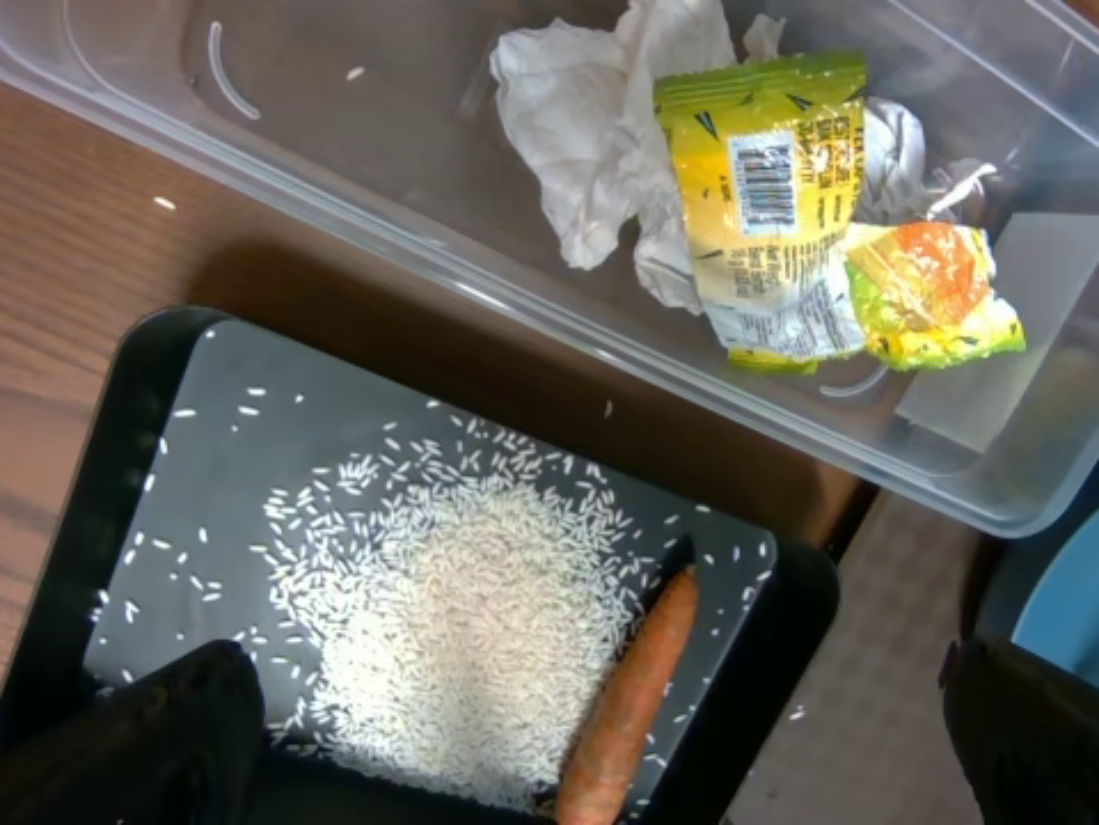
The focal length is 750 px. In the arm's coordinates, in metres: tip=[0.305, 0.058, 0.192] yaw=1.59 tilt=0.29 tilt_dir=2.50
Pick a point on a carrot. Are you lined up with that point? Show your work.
Carrot: pixel (614, 736)
Where the gripper would land: (499, 384)
Gap right in the image ≈ 0.043 m
Gap up in the image ≈ -0.148 m
Image right, in the arm's axes = (cos(yaw), sin(yaw)) = (cos(1.59), sin(1.59)) = (-0.019, 1.000)
Image up, in the arm's axes = (-sin(yaw), cos(yaw)) = (-1.000, -0.019)
Move = gap right × image right + gap up × image up = 0.043 × (-0.019, 1.000) + (-0.148) × (-1.000, -0.019) = (0.147, 0.046) m
Goal = tip + move = (0.305, 0.058) + (0.147, 0.046) = (0.452, 0.104) m
Length of the move = √(0.147² + 0.046²) = 0.154 m
Lined up (within 0.02 m)? 0.154 ≥ 0.02, so no
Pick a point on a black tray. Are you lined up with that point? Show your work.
Black tray: pixel (195, 354)
Where the gripper would land: (499, 384)
Gap right in the image ≈ -0.108 m
Gap up in the image ≈ 0.014 m
Image right, in the arm's axes = (cos(yaw), sin(yaw)) = (cos(1.59), sin(1.59)) = (-0.019, 1.000)
Image up, in the arm's axes = (-sin(yaw), cos(yaw)) = (-1.000, -0.019)
Move = gap right × image right + gap up × image up = -0.108 × (-0.019, 1.000) + 0.014 × (-1.000, -0.019) = (-0.012, -0.108) m
Goal = tip + move = (0.305, 0.058) + (-0.012, -0.108) = (0.293, -0.050) m
Length of the move = √((-0.012)² + (-0.108)²) = 0.109 m
Lined up (within 0.02 m)? 0.109 ≥ 0.02, so no
